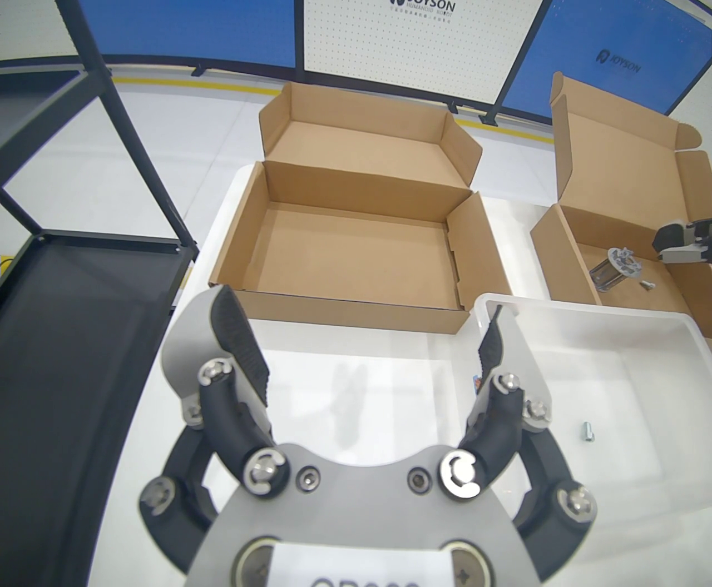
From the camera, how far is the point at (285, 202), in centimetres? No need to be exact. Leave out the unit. 41
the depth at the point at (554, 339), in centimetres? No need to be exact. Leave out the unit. 33
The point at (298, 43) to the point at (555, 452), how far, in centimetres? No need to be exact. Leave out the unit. 217
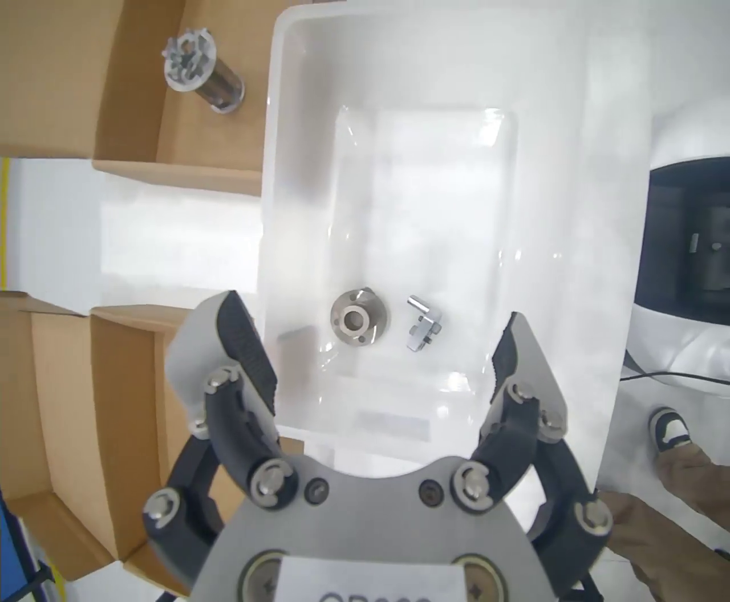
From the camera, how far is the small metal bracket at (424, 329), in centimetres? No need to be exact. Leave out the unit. 25
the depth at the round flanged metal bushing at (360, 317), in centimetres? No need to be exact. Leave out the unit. 26
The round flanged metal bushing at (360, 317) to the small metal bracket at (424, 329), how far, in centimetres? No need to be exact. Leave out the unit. 6
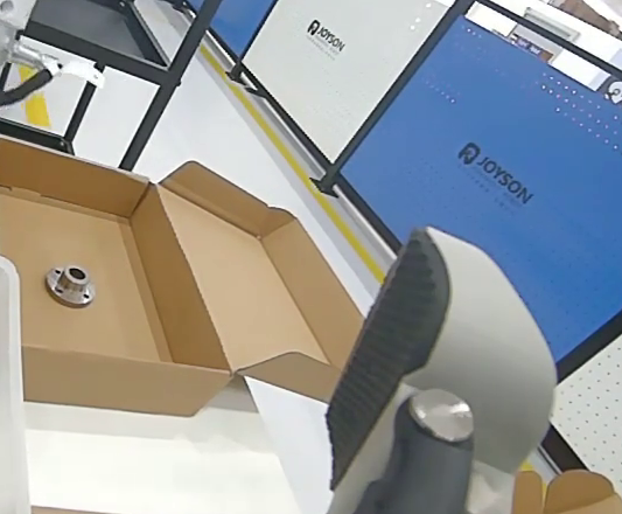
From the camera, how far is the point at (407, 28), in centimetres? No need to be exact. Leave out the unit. 256
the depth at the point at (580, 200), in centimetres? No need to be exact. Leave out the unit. 217
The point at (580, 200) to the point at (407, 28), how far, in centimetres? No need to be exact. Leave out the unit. 100
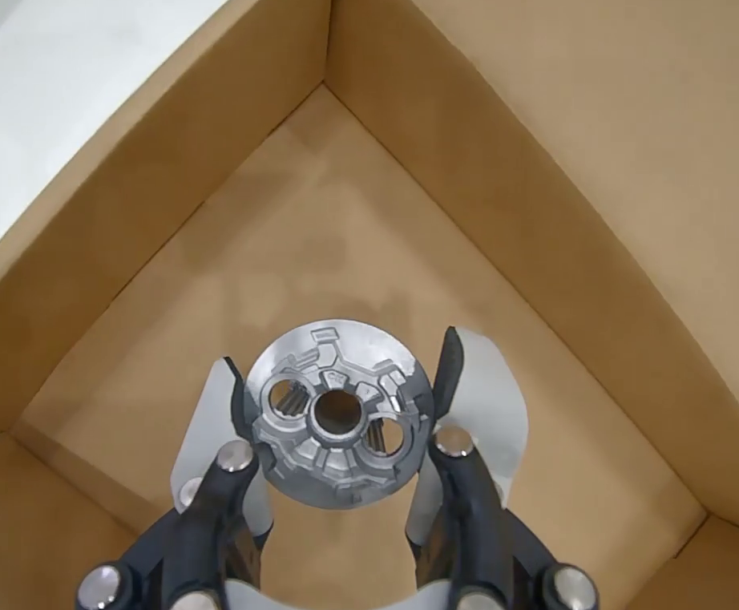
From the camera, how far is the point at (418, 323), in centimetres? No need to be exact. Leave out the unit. 18
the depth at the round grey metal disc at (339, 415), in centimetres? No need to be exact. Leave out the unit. 11
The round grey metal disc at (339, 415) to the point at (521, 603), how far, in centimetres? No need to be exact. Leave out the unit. 6
